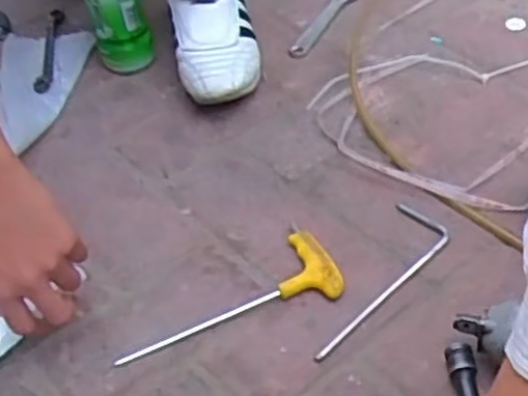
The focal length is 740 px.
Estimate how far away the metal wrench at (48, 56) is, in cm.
94.9
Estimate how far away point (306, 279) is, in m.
0.656
